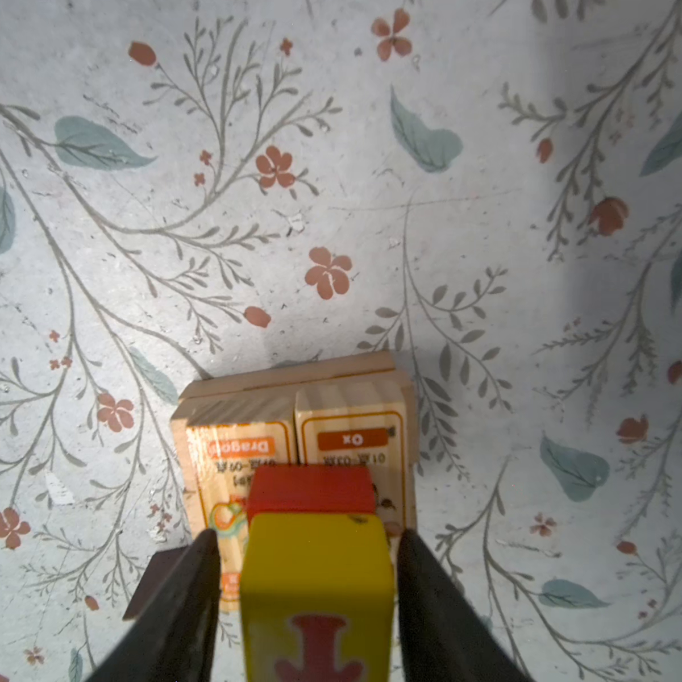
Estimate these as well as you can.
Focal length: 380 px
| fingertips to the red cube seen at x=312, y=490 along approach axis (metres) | 0.005 |
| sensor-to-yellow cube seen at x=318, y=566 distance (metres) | 0.073 |
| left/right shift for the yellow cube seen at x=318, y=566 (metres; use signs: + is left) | -0.003 |
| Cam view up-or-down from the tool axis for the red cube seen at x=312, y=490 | up |
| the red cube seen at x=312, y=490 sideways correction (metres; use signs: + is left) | -0.002 |
